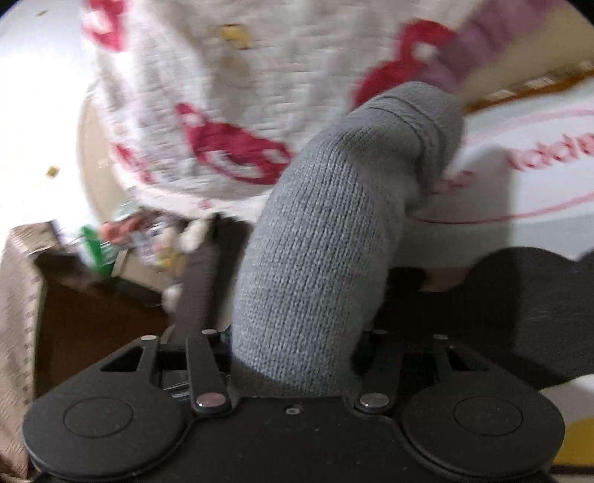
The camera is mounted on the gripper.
> Depth estimate for point (x=365, y=29), please. Measure in cm. A rough figure will do. Number only.
18
> From the camera's point of view, is point (x=163, y=224) or point (x=226, y=136) farther away?
point (x=163, y=224)
> I'm trying to tell which is farther from the camera, point (x=189, y=48) or point (x=311, y=319).
point (x=189, y=48)
